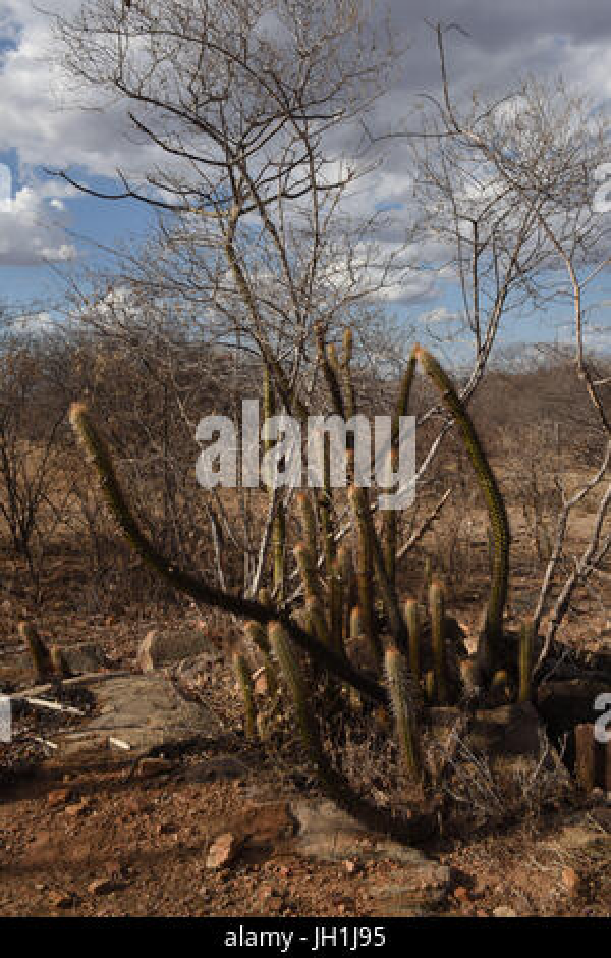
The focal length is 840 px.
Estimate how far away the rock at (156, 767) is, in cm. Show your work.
Edge pixels: (136, 768), (172, 765)
Real size ≈ 16.5 cm
Apparent size = sqrt((172 - 136)^2 + (768 - 765)^2) = 36 px
Depth = focal length * real size / apparent size = 840 * 16.5 / 36 = 385.0 cm
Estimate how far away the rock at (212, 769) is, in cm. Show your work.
Edge pixels: (184, 771), (248, 766)
Real size ≈ 29.4 cm
Apparent size = sqrt((248 - 184)^2 + (771 - 766)^2) = 64 px
Depth = focal length * real size / apparent size = 840 * 29.4 / 64 = 385.9 cm
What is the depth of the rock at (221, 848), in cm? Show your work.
Edge pixels: (234, 834), (208, 869)
Real size ≈ 17.0 cm
Apparent size = sqrt((234 - 208)^2 + (869 - 834)^2) = 44 px
Depth = focal length * real size / apparent size = 840 * 17.0 / 44 = 324.5 cm
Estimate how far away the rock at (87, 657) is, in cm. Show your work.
Edge pixels: (64, 659), (108, 659)
Real size ≈ 28.1 cm
Apparent size = 108 - 64 = 44 px
Depth = focal length * real size / apparent size = 840 * 28.1 / 44 = 536.5 cm
